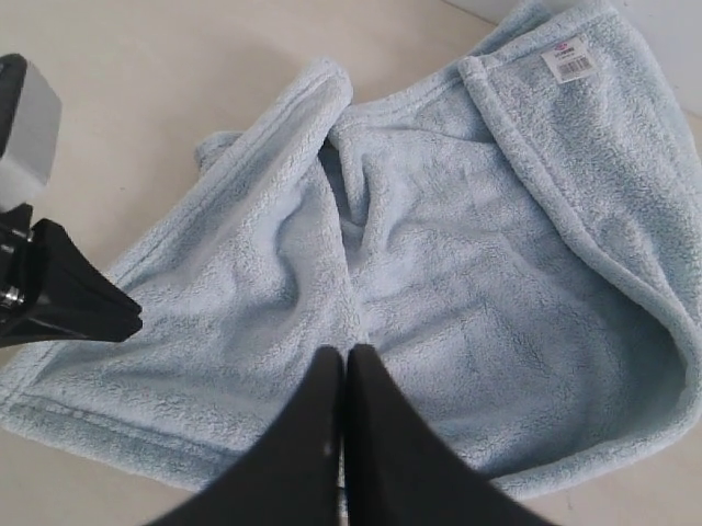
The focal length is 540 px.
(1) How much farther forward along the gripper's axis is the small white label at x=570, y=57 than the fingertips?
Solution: 343mm
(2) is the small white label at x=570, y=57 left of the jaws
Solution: no
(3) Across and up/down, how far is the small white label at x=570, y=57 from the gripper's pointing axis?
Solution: right 176mm, up 58mm
